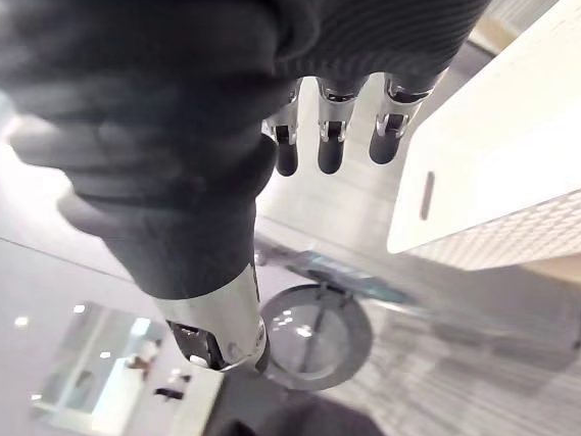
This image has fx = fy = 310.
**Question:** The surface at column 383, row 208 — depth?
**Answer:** About 62.8 cm from the camera.

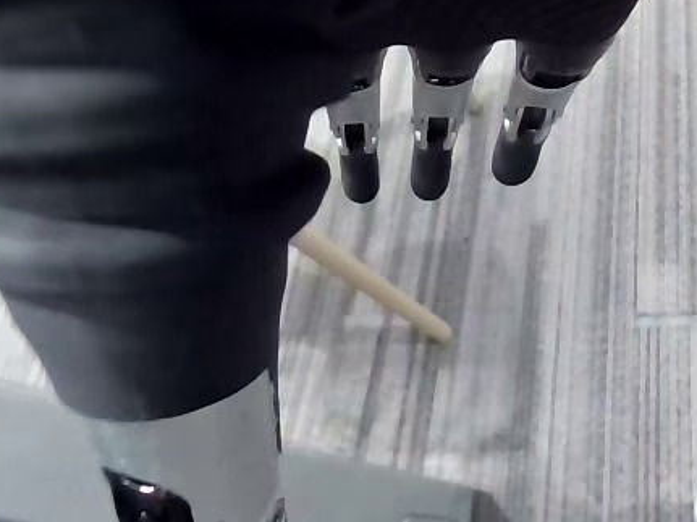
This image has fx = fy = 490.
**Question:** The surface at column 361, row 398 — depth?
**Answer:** About 64.0 cm from the camera.

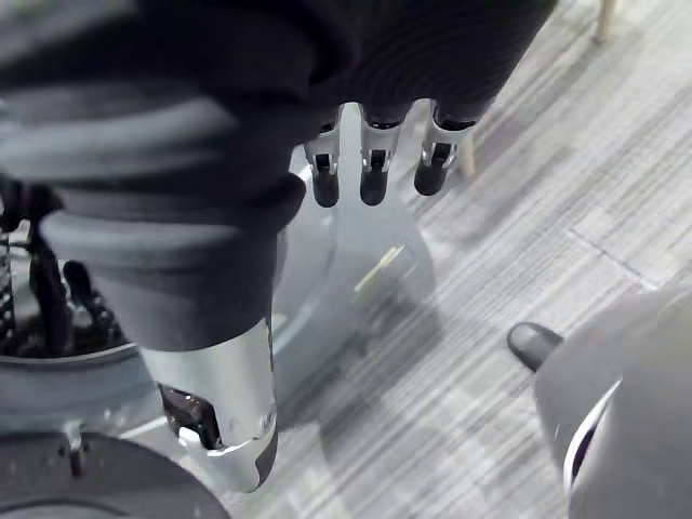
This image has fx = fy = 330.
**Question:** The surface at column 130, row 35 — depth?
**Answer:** About 3.2 cm from the camera.

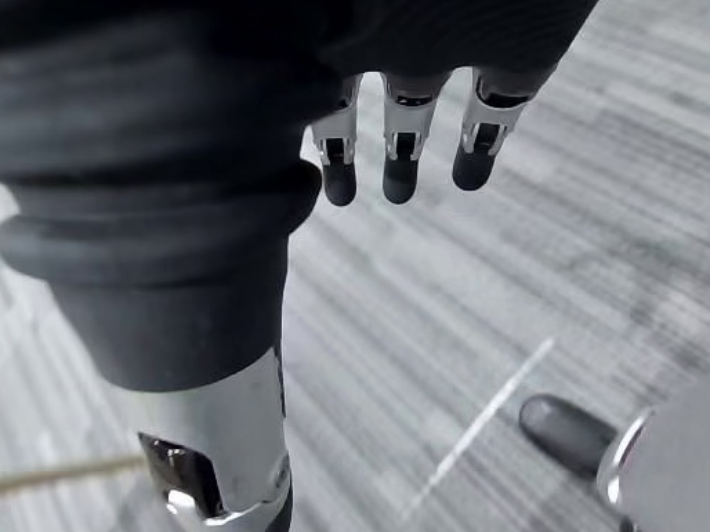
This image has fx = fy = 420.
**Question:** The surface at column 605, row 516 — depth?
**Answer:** About 46.1 cm from the camera.

